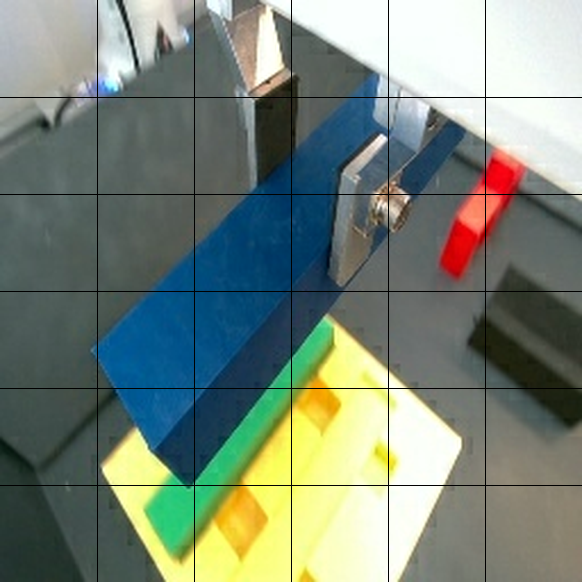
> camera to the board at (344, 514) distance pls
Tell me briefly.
It's roughly 29.3 cm from the lens.
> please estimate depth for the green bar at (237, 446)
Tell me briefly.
About 29.4 cm.
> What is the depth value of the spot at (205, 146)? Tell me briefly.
The spot at (205, 146) sits about 45.2 cm away.
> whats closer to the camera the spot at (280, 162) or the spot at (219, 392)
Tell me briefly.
Closer: the spot at (219, 392)
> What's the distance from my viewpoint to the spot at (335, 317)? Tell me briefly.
Close to 44.3 cm.
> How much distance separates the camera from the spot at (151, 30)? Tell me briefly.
It's about 51.7 cm away.
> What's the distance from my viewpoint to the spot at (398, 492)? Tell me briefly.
Somewhere near 29.9 cm.
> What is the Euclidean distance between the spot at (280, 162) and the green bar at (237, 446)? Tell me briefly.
I'd say 19.2 cm.
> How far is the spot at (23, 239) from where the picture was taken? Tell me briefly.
Depth: 35.2 cm.
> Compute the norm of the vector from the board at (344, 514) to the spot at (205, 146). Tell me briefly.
approx 35.3 cm
